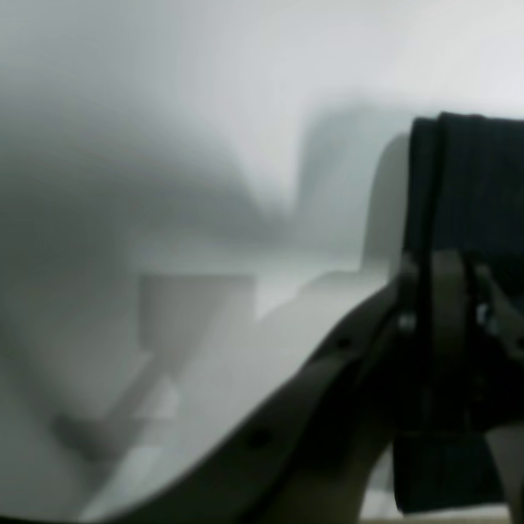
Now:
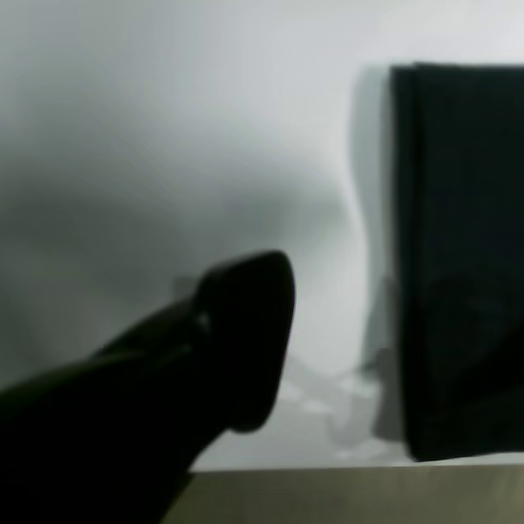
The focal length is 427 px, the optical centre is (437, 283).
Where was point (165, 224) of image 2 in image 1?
[146, 283]
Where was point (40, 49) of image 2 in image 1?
[22, 110]
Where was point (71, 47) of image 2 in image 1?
[55, 109]
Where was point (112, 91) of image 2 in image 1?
[96, 153]
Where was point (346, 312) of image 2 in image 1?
hidden
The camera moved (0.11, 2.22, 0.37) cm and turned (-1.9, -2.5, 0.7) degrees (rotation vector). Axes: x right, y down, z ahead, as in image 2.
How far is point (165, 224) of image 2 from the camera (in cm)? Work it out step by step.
Match in image 1: (146, 283)
Lens distortion: small
Without the rotation = (146, 283) rotated by (1.9, 2.5, -0.7) degrees = (172, 272)
Parallax in y = 272 − 224 = 48 px
Pixels from centre = 272 − 283 = -11 px
Depth = (focal length × move down − pixels from centre × move ahead) ÷ parallax = (427 × 2.22 − (-11) × 0.37) ÷ 48 = (947.94 − (-4.07)) ÷ 48 = 952.01 ÷ 48 = 19.8 cm
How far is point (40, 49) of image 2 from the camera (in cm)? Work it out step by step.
Match in image 1: (22, 110)
Lens distortion: too large to triangulate
Depth ≈ 17.4 cm
